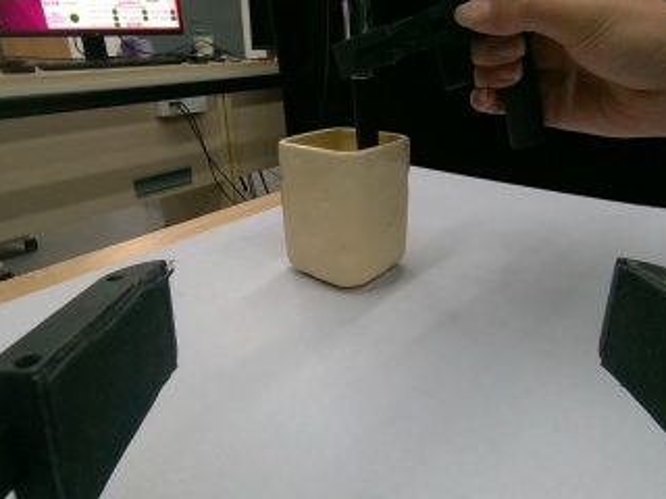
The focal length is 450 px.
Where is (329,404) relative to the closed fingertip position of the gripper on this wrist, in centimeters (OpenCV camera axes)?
(-1.2, 7.7, 13.3)

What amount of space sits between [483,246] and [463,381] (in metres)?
0.199

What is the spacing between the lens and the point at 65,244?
1990 mm

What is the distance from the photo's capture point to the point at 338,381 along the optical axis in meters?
0.263

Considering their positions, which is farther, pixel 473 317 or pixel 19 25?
pixel 19 25

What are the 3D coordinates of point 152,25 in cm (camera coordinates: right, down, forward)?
(-66.0, -82.1, 165.5)

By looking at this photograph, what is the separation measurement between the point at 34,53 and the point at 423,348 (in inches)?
76.49

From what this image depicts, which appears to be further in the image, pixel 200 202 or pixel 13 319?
pixel 200 202

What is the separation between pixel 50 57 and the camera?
5.364 feet

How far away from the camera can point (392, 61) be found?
0.975 feet

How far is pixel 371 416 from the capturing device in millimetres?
237

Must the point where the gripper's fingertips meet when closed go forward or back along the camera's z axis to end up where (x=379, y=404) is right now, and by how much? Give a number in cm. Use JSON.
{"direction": "forward", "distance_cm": 13.2}

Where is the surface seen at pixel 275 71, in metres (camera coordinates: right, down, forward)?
(-0.187, -0.584, 1.481)

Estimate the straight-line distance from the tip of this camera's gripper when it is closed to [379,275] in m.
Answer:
0.268

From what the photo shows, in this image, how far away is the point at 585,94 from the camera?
28.3 centimetres

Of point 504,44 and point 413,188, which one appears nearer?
point 504,44

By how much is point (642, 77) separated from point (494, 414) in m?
0.203

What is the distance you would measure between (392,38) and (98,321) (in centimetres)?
27.0

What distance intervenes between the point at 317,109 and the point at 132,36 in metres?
0.910

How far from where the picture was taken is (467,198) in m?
0.557

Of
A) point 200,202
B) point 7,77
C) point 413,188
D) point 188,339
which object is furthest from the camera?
point 200,202

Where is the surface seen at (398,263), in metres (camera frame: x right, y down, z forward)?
(0.058, 0.012, 0.400)

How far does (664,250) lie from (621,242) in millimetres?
35

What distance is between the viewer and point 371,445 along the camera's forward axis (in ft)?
0.720

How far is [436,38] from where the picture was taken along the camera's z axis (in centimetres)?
26.7

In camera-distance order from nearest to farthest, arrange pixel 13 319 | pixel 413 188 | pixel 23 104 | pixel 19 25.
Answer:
pixel 13 319
pixel 413 188
pixel 23 104
pixel 19 25

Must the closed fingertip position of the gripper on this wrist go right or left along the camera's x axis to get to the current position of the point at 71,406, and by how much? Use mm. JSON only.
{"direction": "left", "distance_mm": 47}
